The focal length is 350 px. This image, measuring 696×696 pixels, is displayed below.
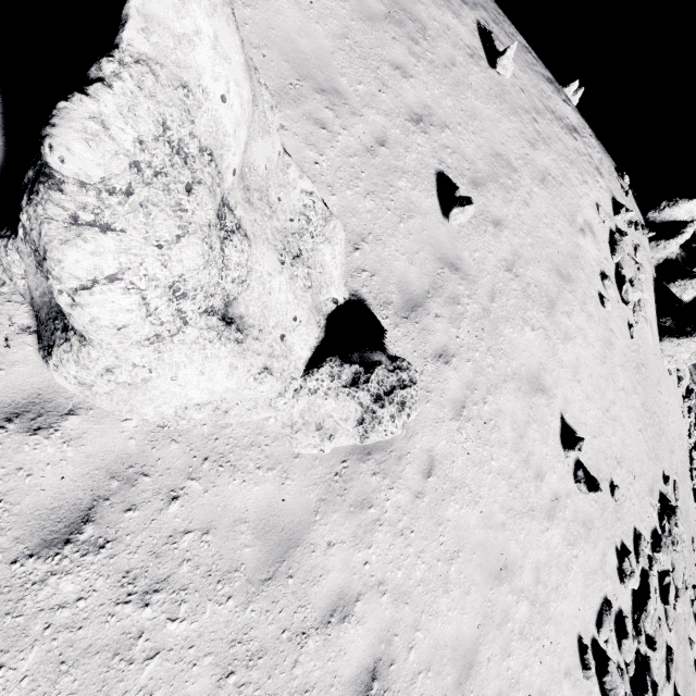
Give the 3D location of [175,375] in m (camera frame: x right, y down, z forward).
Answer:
(-1.57, 0.25, 3.18)

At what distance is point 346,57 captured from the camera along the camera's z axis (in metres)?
6.49

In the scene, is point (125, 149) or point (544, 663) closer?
point (125, 149)

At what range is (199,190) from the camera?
260 centimetres

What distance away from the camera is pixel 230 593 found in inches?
148

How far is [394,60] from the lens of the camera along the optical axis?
24.0ft

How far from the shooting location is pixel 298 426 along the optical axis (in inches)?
177

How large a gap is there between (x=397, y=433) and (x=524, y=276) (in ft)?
21.8

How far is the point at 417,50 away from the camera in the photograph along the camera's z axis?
7930 millimetres

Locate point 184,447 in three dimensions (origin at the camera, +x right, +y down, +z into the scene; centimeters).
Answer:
(-179, 109, 380)

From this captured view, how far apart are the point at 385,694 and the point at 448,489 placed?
9.46 ft

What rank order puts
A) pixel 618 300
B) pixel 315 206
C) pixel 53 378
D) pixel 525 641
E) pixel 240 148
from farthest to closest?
pixel 618 300 > pixel 525 641 > pixel 315 206 > pixel 53 378 > pixel 240 148

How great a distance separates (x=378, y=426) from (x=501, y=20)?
661 inches

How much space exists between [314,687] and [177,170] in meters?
5.57

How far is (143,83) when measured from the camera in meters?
2.11

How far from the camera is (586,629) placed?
27.6ft

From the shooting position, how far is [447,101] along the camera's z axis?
27.1ft

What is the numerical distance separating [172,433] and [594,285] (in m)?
14.4

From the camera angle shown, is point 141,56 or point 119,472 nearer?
point 141,56

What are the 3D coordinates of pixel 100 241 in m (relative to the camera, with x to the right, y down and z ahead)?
(-1.53, -0.66, 2.16)

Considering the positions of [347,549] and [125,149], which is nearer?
[125,149]

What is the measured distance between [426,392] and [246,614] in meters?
4.10

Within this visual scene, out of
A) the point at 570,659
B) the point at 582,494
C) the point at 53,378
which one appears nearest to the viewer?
the point at 53,378
